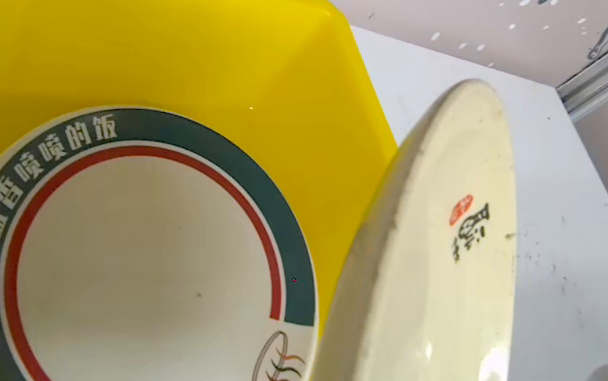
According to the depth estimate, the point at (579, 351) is 0.477m from the camera.
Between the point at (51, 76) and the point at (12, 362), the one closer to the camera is the point at (12, 362).
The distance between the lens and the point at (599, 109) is 0.741m.
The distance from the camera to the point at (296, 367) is 0.277m.
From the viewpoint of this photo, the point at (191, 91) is 0.327m away.
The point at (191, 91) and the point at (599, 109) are 0.640m apart.
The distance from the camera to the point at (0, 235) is 0.230m.
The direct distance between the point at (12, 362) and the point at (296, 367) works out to 0.130m.
